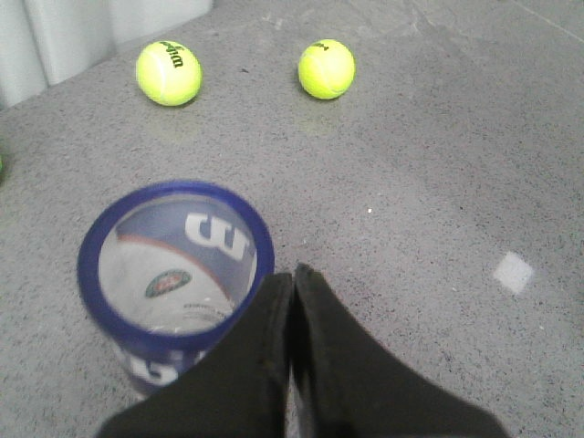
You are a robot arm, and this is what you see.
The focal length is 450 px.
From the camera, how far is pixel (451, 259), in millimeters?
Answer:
Depth: 451 millimeters.
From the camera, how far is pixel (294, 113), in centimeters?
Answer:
Depth: 53.0 centimeters.
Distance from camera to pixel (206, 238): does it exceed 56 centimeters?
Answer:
No
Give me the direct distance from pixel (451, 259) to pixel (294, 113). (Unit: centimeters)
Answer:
Approximately 23.9 centimeters.
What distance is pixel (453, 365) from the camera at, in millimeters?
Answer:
It's roughly 391 millimeters from the lens.
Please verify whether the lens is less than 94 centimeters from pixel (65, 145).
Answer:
Yes
